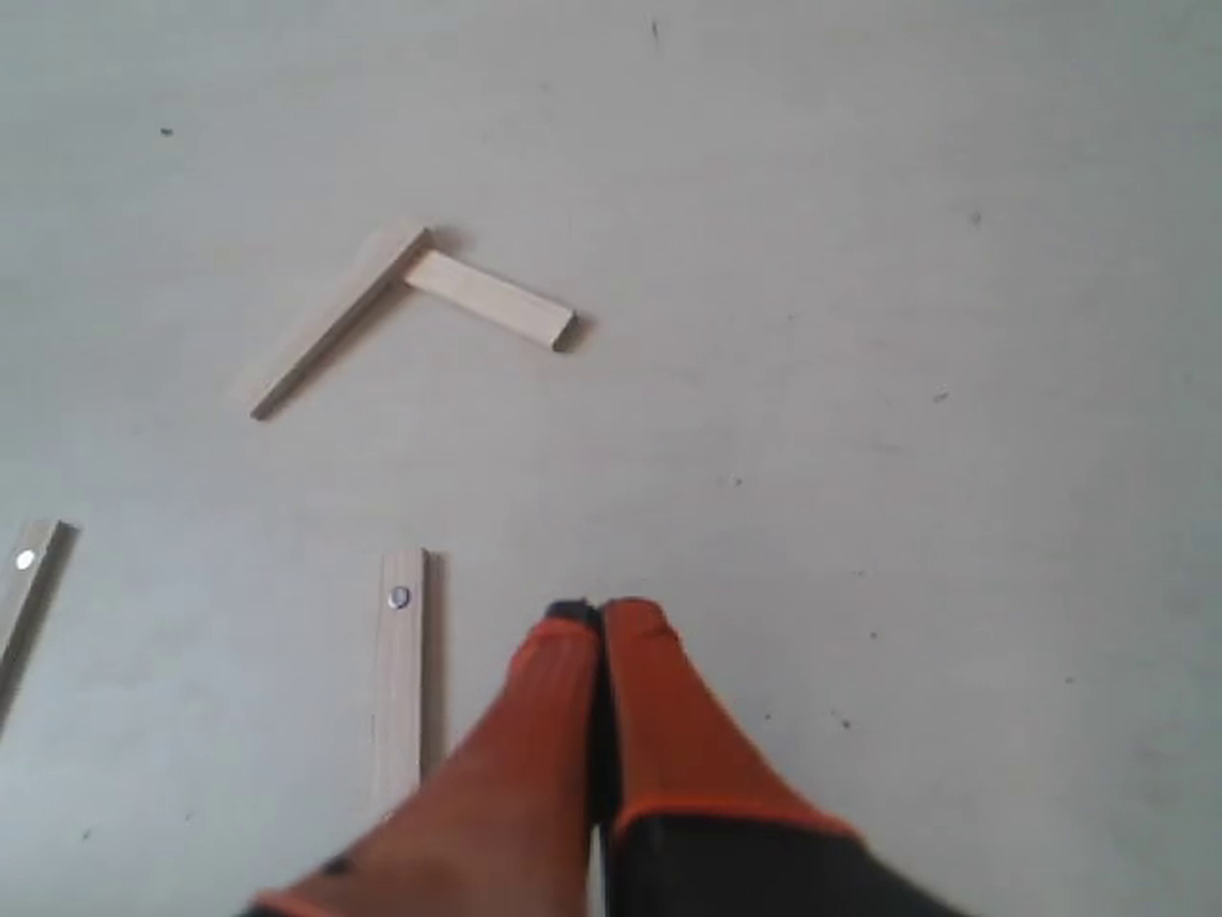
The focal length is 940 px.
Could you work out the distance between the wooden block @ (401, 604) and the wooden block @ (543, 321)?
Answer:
around 121 millimetres
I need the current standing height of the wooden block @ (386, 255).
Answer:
around 16 millimetres
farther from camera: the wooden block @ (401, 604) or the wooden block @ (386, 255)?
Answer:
the wooden block @ (386, 255)
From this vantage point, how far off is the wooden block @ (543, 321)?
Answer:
around 373 millimetres
